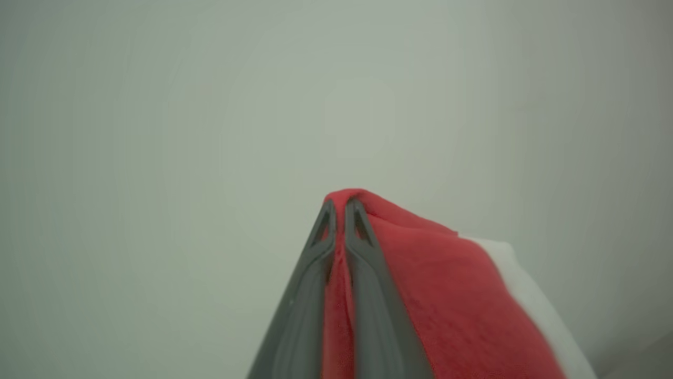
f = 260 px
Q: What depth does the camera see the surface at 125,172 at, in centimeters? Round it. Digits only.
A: 38
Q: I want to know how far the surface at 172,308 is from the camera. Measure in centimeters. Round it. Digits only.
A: 41
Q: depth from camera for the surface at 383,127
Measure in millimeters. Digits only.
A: 460
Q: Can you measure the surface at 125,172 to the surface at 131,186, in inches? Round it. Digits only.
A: 1
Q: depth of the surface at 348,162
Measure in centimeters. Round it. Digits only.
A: 46
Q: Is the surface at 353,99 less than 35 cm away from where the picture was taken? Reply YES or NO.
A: NO
